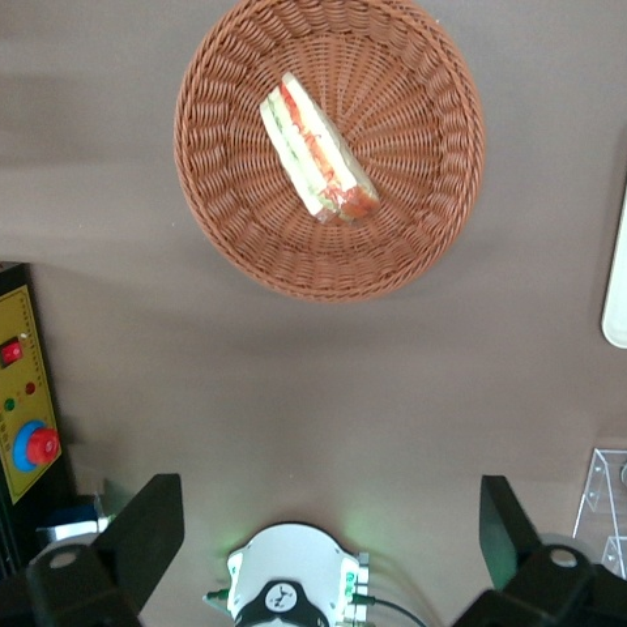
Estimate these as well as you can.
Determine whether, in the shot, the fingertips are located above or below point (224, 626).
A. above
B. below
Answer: A
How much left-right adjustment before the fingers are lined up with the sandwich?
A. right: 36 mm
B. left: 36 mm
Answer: B
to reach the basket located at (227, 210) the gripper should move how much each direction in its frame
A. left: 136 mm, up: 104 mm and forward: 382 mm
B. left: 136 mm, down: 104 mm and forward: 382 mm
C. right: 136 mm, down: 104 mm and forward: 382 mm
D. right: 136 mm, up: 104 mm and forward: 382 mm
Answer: A
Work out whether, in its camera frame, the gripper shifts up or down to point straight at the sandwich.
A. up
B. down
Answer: A
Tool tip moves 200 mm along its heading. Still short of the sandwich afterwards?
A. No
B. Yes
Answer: B
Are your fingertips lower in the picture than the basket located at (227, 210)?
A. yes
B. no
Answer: A
